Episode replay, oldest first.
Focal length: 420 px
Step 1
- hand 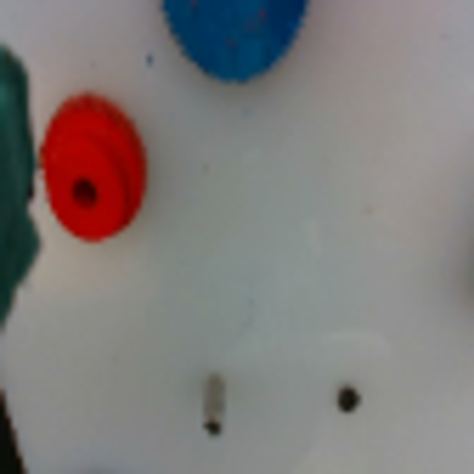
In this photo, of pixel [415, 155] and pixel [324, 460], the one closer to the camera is pixel [415, 155].
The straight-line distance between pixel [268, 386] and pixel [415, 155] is 20.0 cm.
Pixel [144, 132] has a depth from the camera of 26.5 cm.
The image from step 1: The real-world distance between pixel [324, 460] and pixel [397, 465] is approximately 6.4 cm.
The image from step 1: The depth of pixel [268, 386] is 31.6 cm.
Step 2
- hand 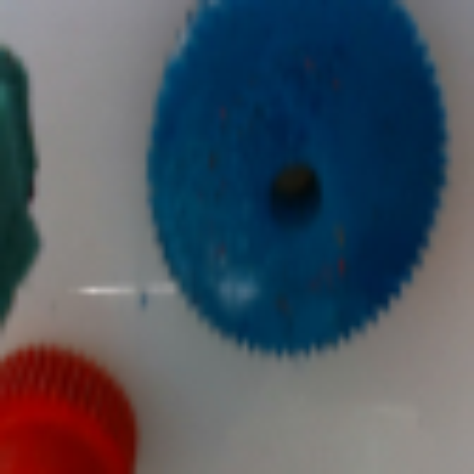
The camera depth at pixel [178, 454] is 36.9 cm.
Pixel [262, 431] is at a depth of 35.1 cm.
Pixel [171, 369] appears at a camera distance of 33.7 cm.
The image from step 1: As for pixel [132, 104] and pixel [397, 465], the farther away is pixel [397, 465].
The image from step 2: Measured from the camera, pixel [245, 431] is 35.3 cm away.
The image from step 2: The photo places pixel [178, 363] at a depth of 33.5 cm.
